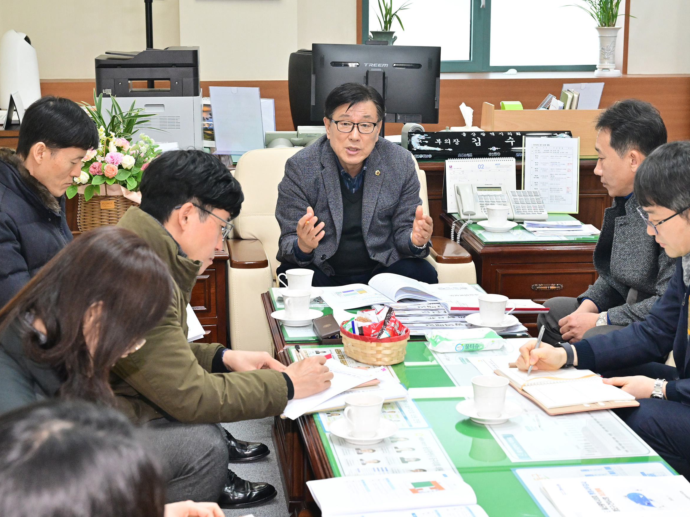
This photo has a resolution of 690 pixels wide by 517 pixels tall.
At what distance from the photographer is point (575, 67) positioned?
579cm

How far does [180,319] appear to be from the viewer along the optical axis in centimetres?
176

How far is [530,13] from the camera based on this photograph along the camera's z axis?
5740 mm

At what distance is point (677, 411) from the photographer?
1.67 metres

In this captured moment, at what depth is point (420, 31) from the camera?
5708 mm

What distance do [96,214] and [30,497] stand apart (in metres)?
2.43

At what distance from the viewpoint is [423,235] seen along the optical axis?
2.72 m

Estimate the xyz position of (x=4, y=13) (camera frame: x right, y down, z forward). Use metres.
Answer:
(-2.14, -1.54, 5.00)

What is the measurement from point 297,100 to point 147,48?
2.78ft

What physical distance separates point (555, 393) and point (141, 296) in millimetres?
914

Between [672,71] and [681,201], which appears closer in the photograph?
[681,201]

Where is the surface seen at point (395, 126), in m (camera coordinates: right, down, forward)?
(0.35, -0.91, 5.40)

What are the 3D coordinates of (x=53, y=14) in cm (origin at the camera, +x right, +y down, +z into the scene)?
(-184, -154, 502)

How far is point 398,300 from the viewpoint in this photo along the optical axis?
2.26m

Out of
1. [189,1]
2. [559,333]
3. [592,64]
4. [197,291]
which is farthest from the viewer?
[592,64]

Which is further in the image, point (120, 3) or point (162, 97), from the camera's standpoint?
point (120, 3)

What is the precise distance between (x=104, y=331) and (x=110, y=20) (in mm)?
4412

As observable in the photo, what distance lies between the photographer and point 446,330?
2.06 m

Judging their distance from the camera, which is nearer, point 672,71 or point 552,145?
point 552,145

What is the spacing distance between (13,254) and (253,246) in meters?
1.23

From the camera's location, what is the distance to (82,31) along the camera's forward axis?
507 cm

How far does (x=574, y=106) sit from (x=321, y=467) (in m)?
3.02

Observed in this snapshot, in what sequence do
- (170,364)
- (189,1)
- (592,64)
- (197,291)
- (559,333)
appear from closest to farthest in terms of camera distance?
(170,364)
(559,333)
(197,291)
(189,1)
(592,64)
